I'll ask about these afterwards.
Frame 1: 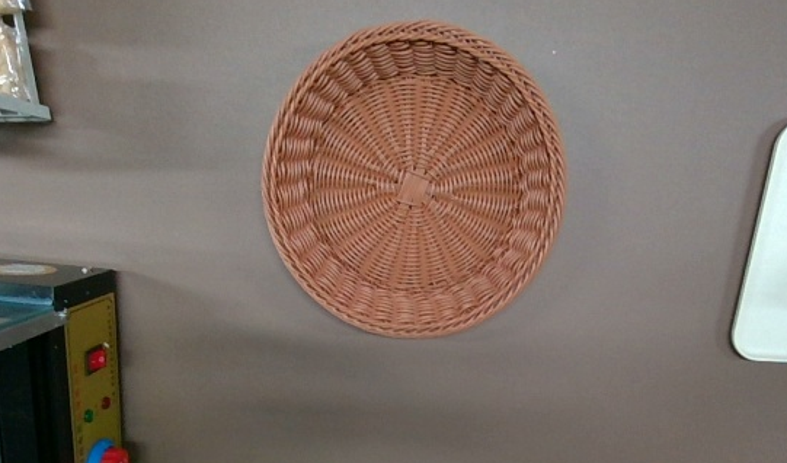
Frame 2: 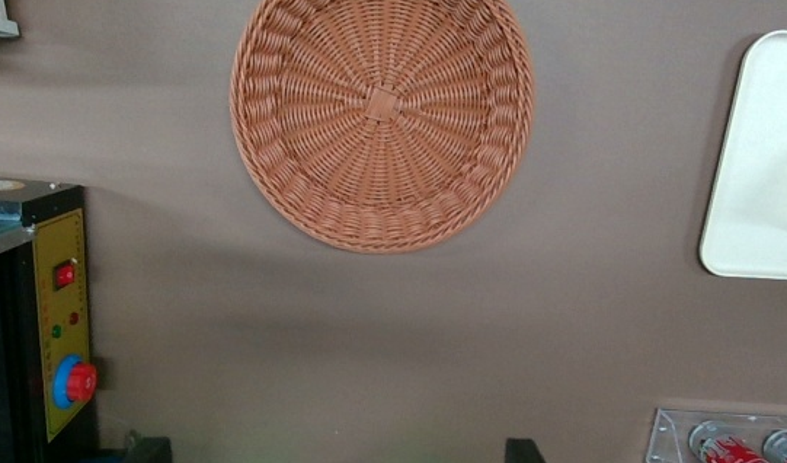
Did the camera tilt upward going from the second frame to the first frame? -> Yes.
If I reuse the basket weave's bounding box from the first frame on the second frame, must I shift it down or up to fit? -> Up.
